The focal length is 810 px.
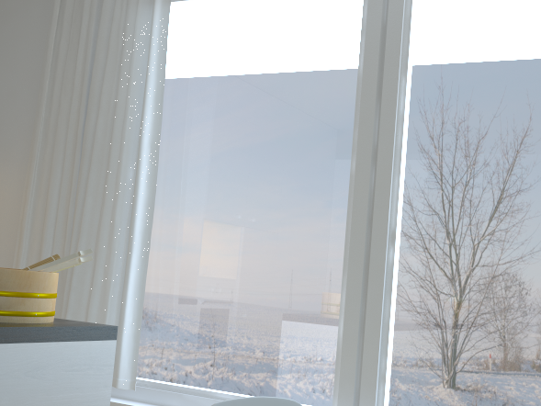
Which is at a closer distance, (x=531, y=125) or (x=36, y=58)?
(x=531, y=125)

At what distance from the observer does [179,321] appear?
11.7 feet

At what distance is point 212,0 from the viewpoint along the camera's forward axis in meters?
3.70

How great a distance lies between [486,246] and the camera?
299 centimetres

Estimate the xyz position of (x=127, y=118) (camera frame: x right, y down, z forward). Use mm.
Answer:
(-636, -373, 3601)

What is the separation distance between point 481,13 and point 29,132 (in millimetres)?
2211

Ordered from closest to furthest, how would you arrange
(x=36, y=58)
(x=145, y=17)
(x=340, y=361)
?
1. (x=340, y=361)
2. (x=145, y=17)
3. (x=36, y=58)

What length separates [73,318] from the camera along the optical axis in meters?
3.56

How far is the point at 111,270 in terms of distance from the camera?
3519 millimetres

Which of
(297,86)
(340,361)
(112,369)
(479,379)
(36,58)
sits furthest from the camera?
(36,58)

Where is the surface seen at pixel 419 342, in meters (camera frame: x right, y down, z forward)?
(0.56, 0.52, 3.05)

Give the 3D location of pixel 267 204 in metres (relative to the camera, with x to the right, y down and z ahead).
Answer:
(-0.01, 0.01, 3.43)

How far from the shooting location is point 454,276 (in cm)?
303

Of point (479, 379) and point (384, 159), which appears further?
point (384, 159)

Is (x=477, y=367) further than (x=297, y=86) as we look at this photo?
No

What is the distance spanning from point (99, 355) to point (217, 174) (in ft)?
4.72

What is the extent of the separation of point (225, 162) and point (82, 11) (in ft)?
3.43

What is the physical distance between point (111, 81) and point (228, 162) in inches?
26.5

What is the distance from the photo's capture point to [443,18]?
3.17 meters

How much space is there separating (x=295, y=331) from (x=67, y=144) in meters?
1.39

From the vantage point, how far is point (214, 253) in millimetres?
3520

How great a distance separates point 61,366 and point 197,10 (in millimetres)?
2083

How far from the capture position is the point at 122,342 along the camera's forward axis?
3.45 meters
